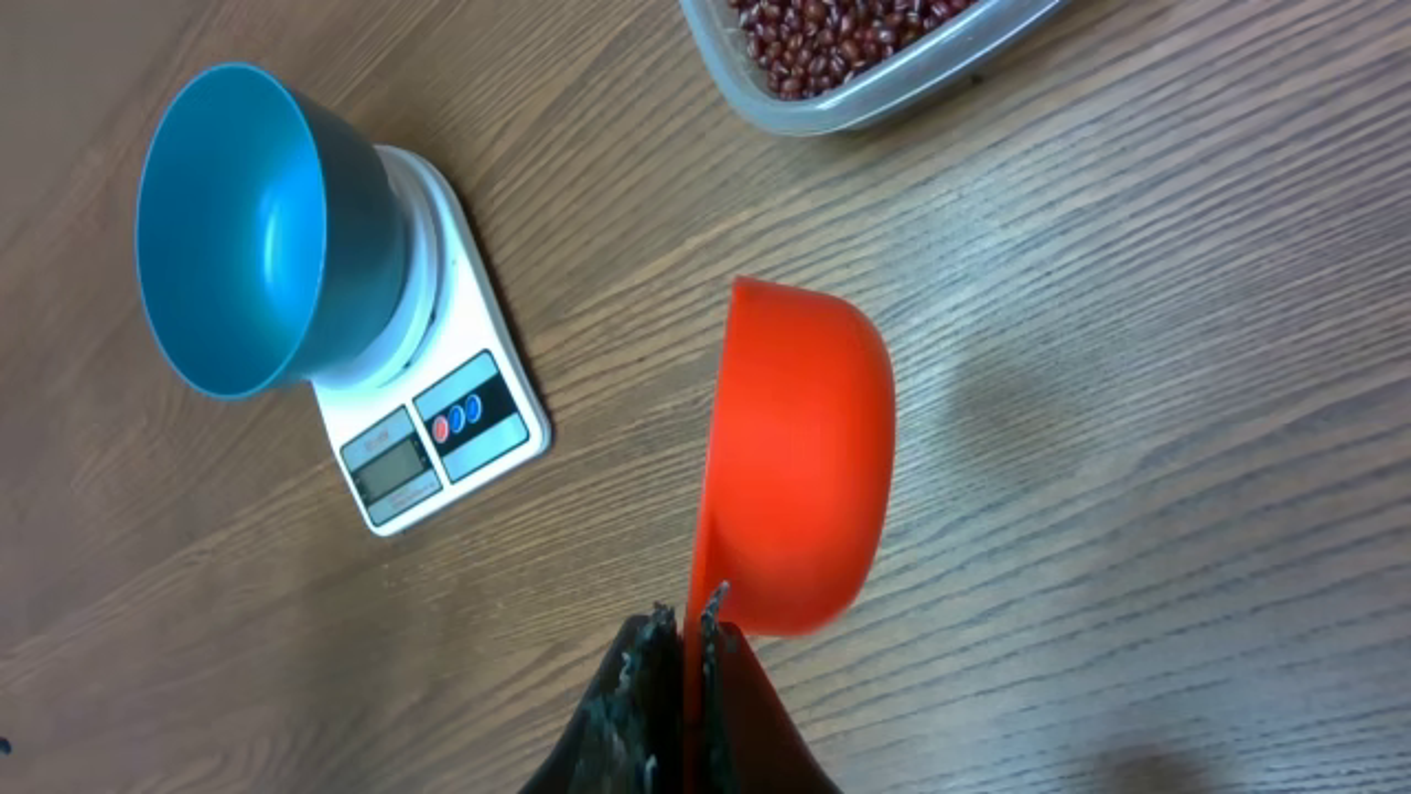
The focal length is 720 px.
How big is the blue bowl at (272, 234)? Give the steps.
True size ≈ 16.1 cm
Opposite edges: (214, 67), (307, 375)
Size in the image = sqrt((307 - 214)^2 + (375 - 67)^2) = 322 px
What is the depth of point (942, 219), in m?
0.30
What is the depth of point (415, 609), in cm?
44.7
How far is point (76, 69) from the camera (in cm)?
63.1
